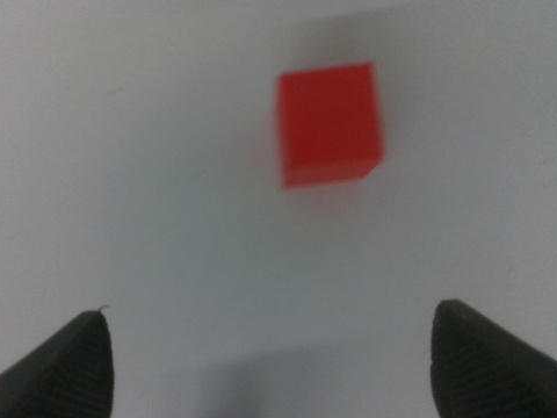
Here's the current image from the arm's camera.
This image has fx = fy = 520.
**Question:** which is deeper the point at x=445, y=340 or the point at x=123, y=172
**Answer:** the point at x=123, y=172

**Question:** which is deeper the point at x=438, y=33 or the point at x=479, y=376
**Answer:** the point at x=438, y=33

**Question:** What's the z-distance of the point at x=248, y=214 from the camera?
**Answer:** about 311 mm

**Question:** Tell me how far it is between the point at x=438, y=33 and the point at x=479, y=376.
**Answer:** about 294 mm

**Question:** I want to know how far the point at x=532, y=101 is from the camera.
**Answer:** about 340 mm

